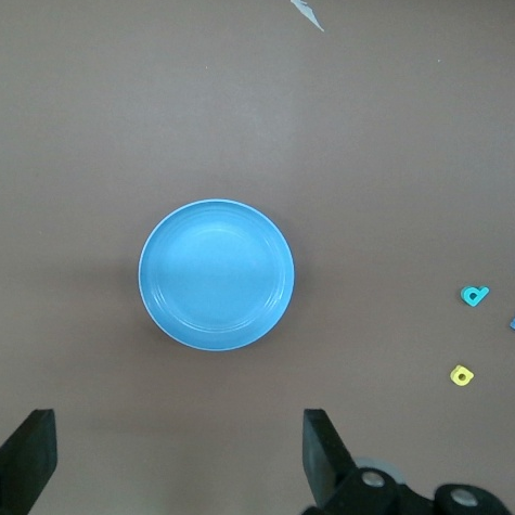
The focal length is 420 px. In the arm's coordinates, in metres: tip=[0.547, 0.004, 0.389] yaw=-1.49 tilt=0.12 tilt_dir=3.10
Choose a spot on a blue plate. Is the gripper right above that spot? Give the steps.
Blue plate: pixel (217, 260)
Spot straight below the gripper: (203, 246)
Offset right in the picture ≈ 0.018 m
Offset up in the picture ≈ -0.018 m
Picture right, in the arm's axes = (cos(yaw), sin(yaw)) = (cos(-1.49), sin(-1.49)) = (0.081, -0.997)
Picture up, in the arm's axes = (-sin(yaw), cos(yaw)) = (0.997, 0.081)
Move = offset right × picture right + offset up × picture up = 0.018 × (0.081, -0.997) + (-0.018) × (0.997, 0.081) = (-0.016, -0.019) m
New position = tip + move = (0.547, 0.004) + (-0.016, -0.019) = (0.531, -0.015) m
Distance to move = √((-0.016)² + (-0.019)²) = 0.025 m
Lined up (within 0.02 m)? 0.025 ≥ 0.02, so no
